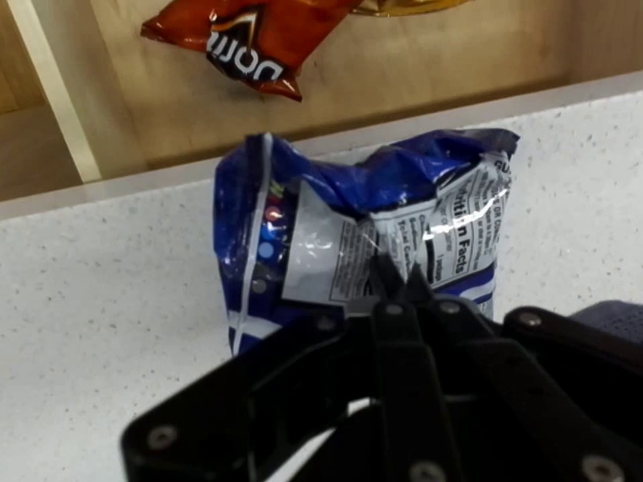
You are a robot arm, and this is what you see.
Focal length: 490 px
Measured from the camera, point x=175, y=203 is 9.5 inches away.
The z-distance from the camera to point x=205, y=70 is 14.6 inches.
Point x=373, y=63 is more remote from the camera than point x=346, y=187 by 8.6 inches.
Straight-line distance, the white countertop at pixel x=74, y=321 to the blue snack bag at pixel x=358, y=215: 7.6 inches.
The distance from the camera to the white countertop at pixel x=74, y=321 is 10.5 inches.
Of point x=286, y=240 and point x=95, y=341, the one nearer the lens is point x=286, y=240.
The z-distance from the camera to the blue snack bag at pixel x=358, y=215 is 6.2 inches.
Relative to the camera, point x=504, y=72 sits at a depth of 15.0 inches.
